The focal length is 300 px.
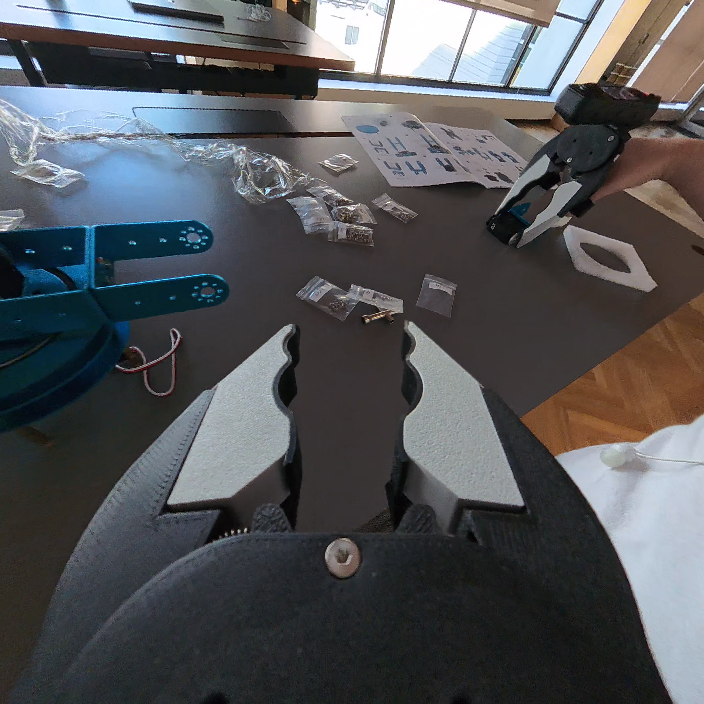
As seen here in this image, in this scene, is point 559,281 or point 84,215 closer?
point 84,215

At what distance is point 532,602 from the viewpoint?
0.147 ft

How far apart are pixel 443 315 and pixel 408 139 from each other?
1.549ft

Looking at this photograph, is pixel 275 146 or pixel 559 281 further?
pixel 275 146

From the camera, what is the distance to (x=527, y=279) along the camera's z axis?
0.414 metres

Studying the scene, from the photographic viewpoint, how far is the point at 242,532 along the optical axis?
6.8 centimetres

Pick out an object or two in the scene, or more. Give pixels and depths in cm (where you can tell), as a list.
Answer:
- red-white wire [160,365]
- small metal T-shaped key [377,316]: 31.1 cm
- blue robot arm assembly [147,296]: 16.4 cm
- servo [502,227]: 45.1 cm
- open manual [438,152]: 58.7 cm

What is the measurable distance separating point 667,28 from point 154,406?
7.802 m

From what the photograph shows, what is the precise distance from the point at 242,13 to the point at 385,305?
1843 millimetres

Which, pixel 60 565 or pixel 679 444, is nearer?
pixel 60 565

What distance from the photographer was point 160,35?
3.067ft

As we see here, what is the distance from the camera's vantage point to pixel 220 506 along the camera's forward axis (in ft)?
0.205

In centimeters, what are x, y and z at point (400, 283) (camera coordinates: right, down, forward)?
(5.9, -8.3, 35.8)

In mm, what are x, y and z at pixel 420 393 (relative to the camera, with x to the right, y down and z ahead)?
(21, 13, 91)

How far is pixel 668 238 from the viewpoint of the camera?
592 millimetres

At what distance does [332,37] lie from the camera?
2998 millimetres

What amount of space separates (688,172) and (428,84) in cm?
479.6

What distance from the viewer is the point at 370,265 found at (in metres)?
0.366
